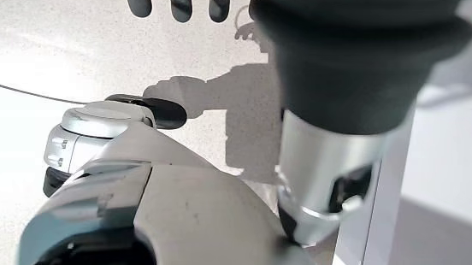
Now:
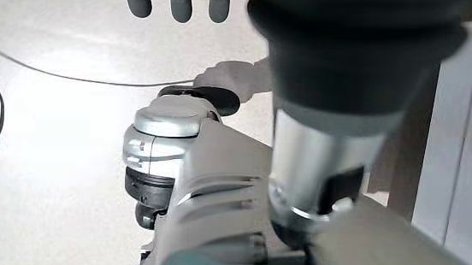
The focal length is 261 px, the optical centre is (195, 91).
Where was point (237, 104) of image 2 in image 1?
[183, 118]
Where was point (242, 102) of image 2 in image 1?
[190, 117]
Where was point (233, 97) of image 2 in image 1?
[180, 111]
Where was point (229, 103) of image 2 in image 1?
[175, 116]
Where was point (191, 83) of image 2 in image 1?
[140, 93]
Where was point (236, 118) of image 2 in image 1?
[181, 131]
